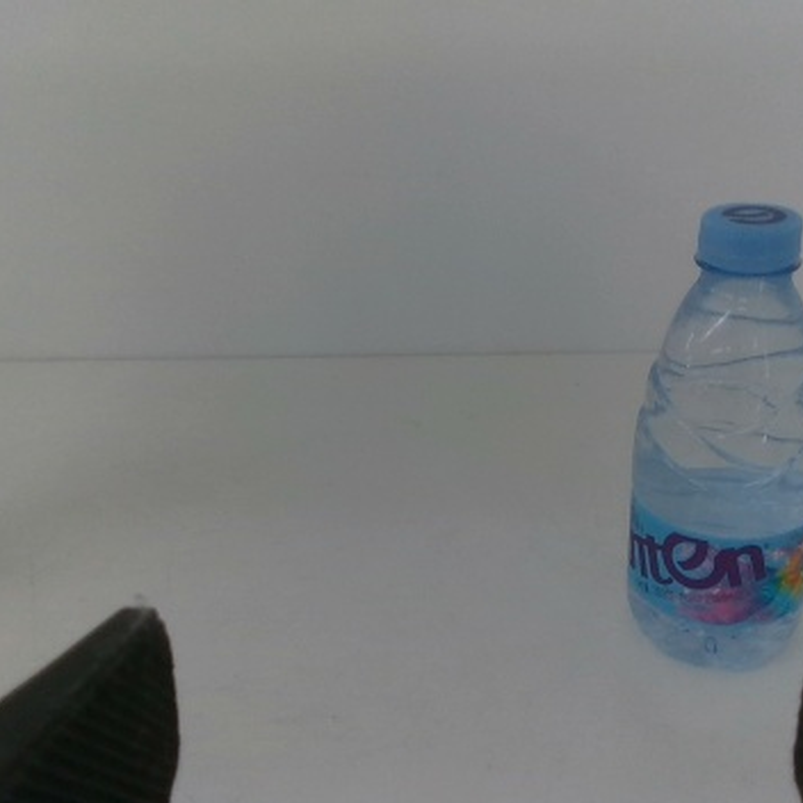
To be in line with the bottle at (735, 418), the fingertips should slide 9.0 cm right.
Counting only the direction the gripper points, the bottle at (735, 418) is ahead of the jaw tips by 21.1 cm.
